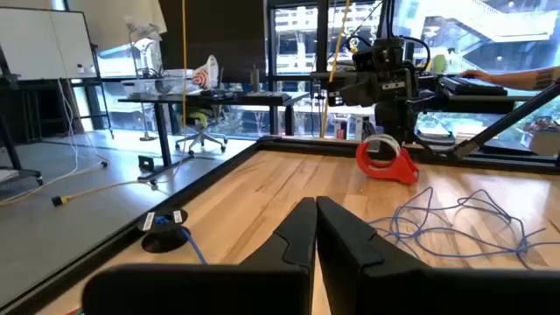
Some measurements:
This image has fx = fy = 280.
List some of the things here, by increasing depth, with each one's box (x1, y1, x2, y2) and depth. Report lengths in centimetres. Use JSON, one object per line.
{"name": "black cable spool", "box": [136, 208, 191, 254], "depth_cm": 38.2}
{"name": "blue cable", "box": [368, 186, 560, 270], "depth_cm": 45.3}
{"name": "red tape dispenser", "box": [356, 134, 419, 184], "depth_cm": 52.7}
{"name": "whiteboard", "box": [0, 8, 96, 80], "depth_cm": 303.6}

